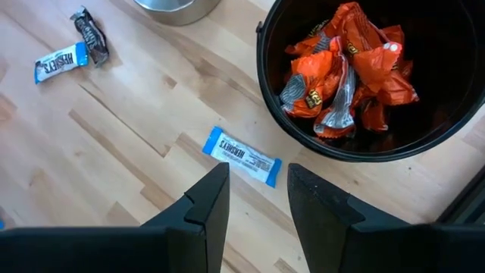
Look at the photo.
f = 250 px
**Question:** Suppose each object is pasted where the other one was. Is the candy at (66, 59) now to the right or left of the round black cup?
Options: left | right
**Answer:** right

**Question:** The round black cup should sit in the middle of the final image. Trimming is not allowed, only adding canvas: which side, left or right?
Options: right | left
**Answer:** right

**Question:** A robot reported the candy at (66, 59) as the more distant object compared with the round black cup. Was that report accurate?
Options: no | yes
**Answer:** yes

